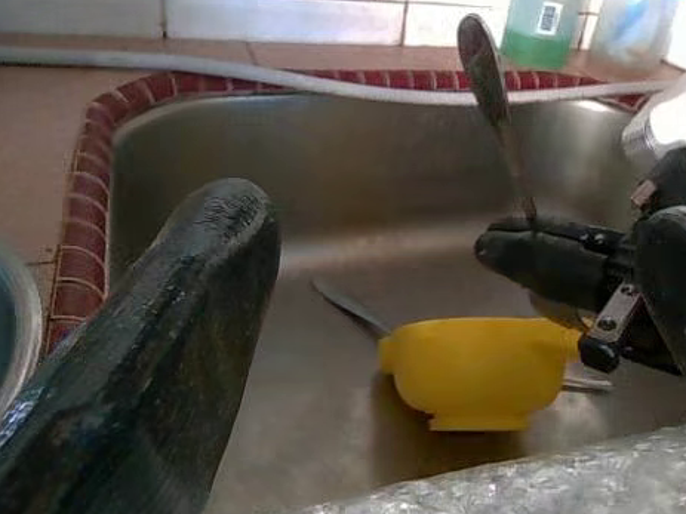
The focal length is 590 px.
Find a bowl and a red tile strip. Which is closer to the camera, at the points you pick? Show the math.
Bowl: pixel (479, 374), depth ≈ 33.8 cm
Red tile strip: pixel (80, 285), depth ≈ 21.3 cm
Compare the depths: 21.3 < 33.8
Answer: red tile strip
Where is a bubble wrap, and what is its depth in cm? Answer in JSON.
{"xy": [652, 492], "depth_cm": 13.3}
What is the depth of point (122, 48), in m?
0.410
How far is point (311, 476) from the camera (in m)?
0.317
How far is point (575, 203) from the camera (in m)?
0.531
